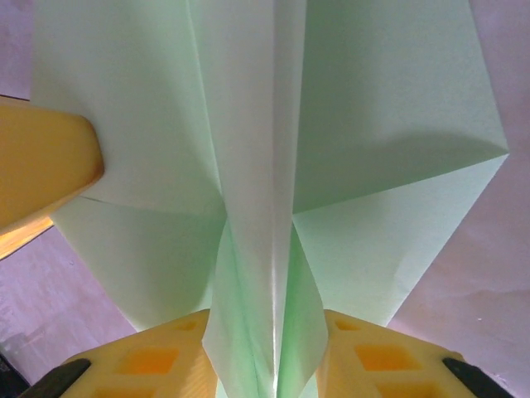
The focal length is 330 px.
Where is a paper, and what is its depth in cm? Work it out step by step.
Position in the image: (343, 115)
Endpoints: (76, 199), (474, 199)
Size in pixels = 474 - 76 = 398 px
Physical size ~ 10.1 cm
Distance from the camera = focal length * physical size / size in pixels = 330 * 10.1 / 398 = 8.4 cm
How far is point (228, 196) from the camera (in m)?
0.084
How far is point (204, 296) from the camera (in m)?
0.093
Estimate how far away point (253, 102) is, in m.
0.078
